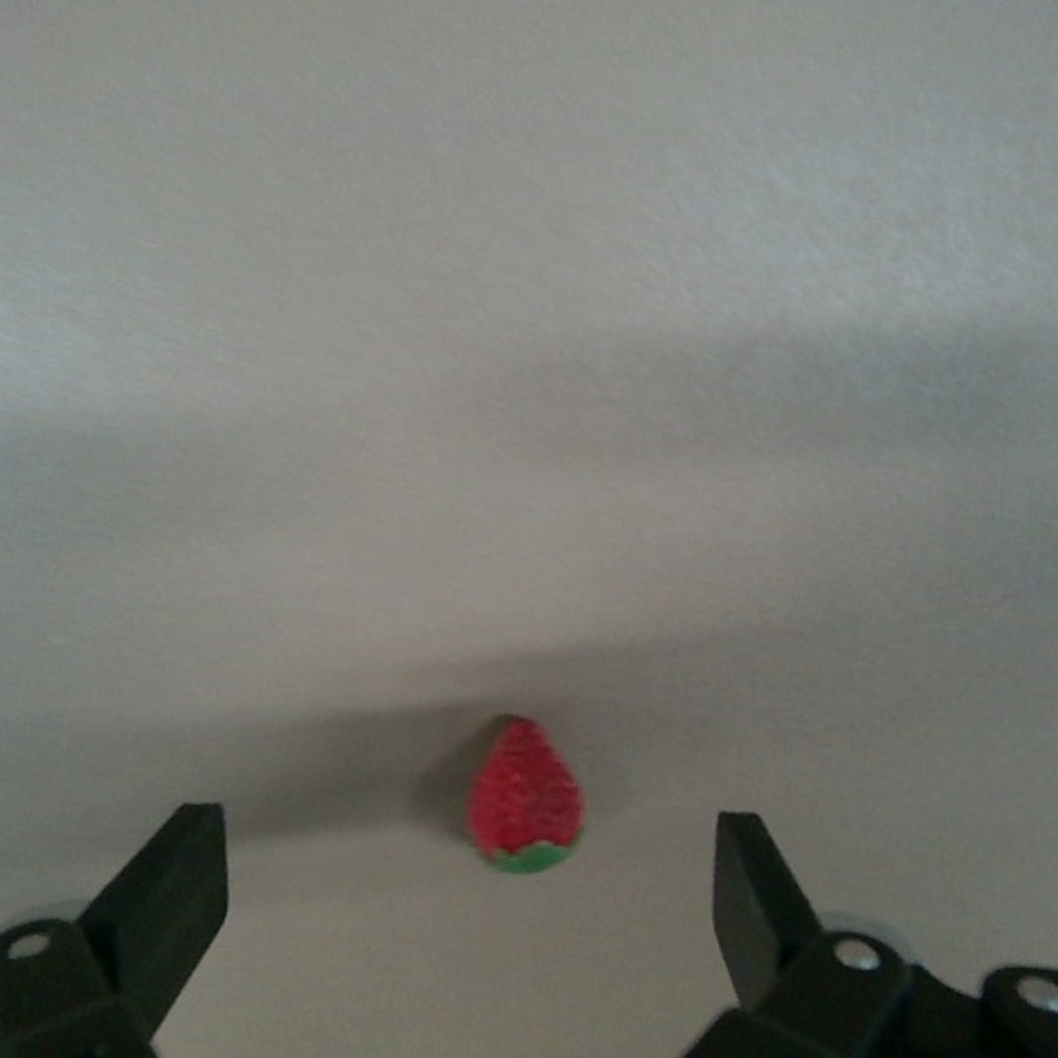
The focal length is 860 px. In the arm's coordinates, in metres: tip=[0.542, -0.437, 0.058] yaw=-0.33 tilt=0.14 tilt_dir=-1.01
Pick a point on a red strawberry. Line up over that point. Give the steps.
Red strawberry: at (525, 799)
Where the gripper would land: (459, 734)
Error right in the picture ≈ 0.014 m
Error up in the picture ≈ -0.008 m
Picture right, in the arm's axes = (cos(yaw), sin(yaw)) = (cos(-0.33), sin(-0.33)) = (0.946, -0.324)
Picture up, in the arm's axes = (-sin(yaw), cos(yaw)) = (0.324, 0.946)
Move = error right × picture right + error up × picture up = 0.014 × (0.946, -0.324) + (-0.008) × (0.324, 0.946) = (0.011, -0.012) m
Target = tip + move = (0.542, -0.437) + (0.011, -0.012) = (0.553, -0.449) m
Length of the move = √(0.011² + (-0.012)²) = 0.016 m
Lined up before the move (within 0.02 m)? 0.016 < 0.02, so yes
